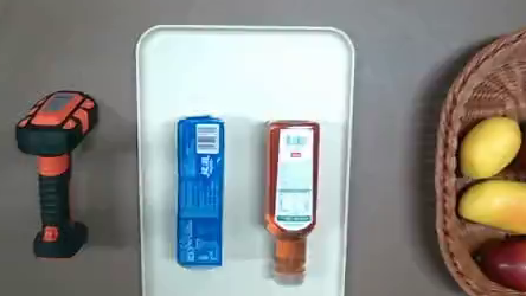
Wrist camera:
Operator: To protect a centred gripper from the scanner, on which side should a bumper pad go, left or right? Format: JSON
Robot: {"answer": "left"}
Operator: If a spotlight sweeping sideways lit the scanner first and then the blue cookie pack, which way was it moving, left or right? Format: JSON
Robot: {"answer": "right"}
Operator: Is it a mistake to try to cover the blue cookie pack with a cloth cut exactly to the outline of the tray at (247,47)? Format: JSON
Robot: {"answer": "no"}
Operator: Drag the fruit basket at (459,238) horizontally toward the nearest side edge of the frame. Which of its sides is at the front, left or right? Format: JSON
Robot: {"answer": "right"}
